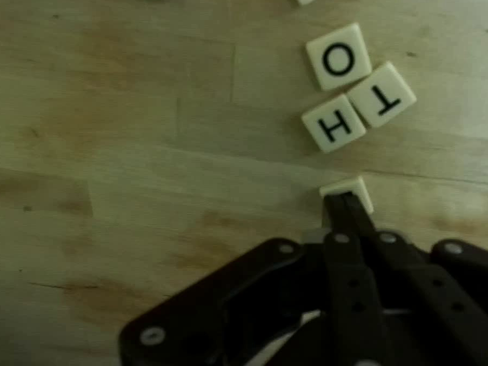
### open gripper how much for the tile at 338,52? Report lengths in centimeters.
1.9 centimeters

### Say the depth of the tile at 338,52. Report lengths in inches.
5.4 inches

